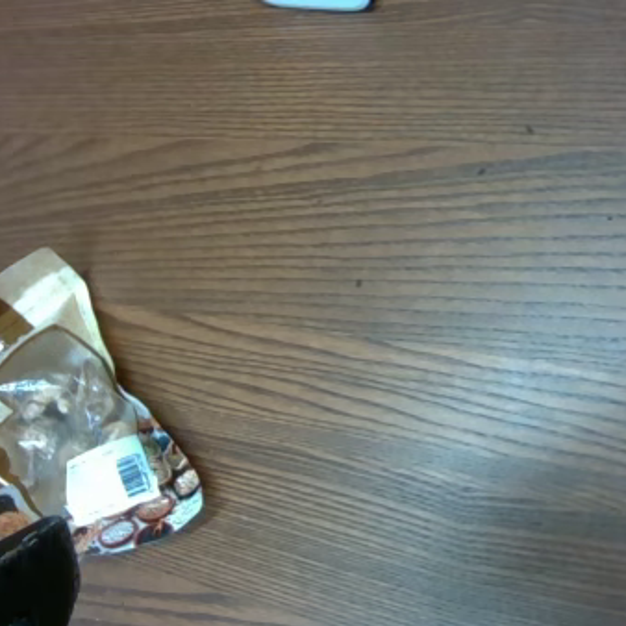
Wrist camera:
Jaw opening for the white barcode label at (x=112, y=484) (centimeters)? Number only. 5.4
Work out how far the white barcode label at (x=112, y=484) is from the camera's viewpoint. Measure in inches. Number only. 13.7
